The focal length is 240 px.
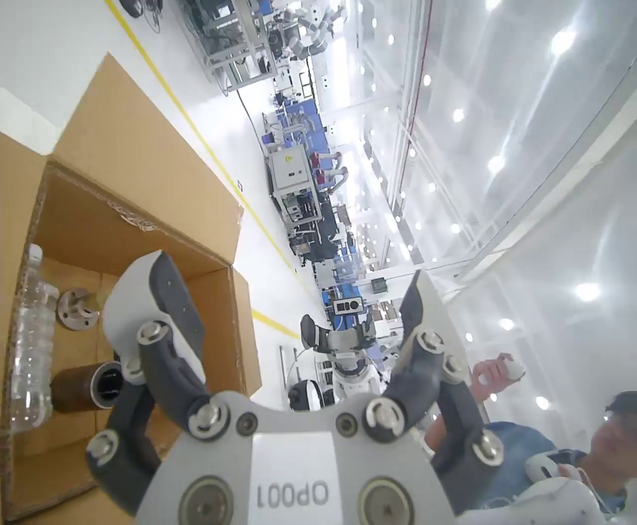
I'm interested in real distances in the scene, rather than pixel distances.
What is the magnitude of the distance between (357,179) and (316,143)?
191.1 centimetres

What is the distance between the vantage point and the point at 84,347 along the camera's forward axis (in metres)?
0.307

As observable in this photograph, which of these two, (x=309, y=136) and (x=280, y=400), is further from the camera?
(x=309, y=136)

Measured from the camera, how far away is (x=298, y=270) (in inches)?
219.95

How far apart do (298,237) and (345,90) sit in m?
4.531

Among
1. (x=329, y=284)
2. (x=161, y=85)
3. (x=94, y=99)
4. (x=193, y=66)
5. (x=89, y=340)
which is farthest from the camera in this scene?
(x=329, y=284)

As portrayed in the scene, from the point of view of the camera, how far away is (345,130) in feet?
23.353

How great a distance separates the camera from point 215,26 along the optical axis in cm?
295.0

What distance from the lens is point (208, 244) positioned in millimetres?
376

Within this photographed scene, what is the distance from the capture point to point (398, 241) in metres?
7.395

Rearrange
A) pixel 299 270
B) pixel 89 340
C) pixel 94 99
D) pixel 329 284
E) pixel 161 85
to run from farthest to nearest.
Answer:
pixel 329 284, pixel 299 270, pixel 161 85, pixel 89 340, pixel 94 99

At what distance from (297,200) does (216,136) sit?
2578 millimetres

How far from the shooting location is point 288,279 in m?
4.500

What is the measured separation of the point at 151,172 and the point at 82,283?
0.680ft

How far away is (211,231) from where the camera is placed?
385mm

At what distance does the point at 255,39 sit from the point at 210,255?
3671mm

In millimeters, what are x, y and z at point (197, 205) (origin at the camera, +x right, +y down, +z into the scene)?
(-154, -79, 349)

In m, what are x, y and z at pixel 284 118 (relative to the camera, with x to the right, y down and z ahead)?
(-0.445, -3.563, 6.001)

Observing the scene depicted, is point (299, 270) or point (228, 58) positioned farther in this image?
point (299, 270)

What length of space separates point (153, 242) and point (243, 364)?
0.236m

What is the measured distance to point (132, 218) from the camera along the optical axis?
0.850 feet

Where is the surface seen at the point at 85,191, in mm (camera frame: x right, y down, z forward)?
(-194, -60, 203)

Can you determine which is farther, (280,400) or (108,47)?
(280,400)
